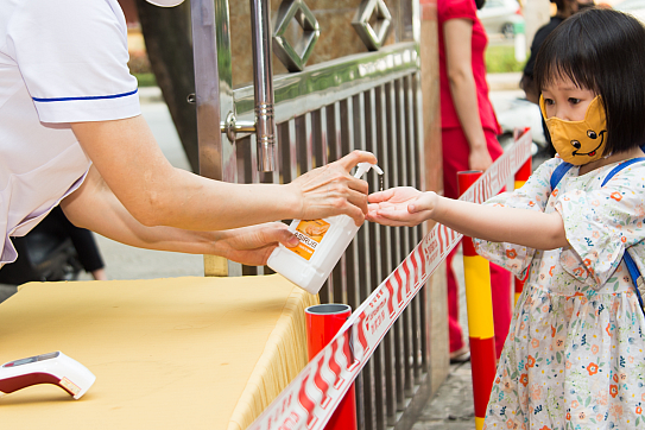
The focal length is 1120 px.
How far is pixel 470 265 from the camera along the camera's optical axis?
3.20 meters

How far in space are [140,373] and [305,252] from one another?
1.61 ft

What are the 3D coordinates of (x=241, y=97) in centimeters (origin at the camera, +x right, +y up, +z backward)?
(-18, 26, -252)

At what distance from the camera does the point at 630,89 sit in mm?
2429

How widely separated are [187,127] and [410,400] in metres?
3.32

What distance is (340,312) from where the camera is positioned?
1.77 meters

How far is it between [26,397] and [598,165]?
1.44 metres

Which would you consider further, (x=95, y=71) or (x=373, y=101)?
(x=373, y=101)

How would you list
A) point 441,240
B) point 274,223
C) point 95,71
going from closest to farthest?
1. point 95,71
2. point 274,223
3. point 441,240

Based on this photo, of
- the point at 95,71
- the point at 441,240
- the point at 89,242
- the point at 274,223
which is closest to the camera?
the point at 95,71

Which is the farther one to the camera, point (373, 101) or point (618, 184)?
point (373, 101)

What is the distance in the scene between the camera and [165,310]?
2.13 metres

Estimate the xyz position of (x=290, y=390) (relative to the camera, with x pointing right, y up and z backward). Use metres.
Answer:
(-0.04, -0.24, -1.53)

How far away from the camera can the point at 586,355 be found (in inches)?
96.2

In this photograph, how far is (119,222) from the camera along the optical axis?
2210mm

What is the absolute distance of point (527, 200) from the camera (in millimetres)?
2616

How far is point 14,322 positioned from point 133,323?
228 millimetres

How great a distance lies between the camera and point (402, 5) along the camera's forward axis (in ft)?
13.1

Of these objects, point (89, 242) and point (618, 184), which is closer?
point (618, 184)

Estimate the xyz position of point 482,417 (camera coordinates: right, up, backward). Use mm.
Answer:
(446, -564, -3195)

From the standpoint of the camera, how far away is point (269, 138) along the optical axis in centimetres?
254

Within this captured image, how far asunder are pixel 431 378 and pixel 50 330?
2.58m

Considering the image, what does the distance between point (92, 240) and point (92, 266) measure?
160 mm
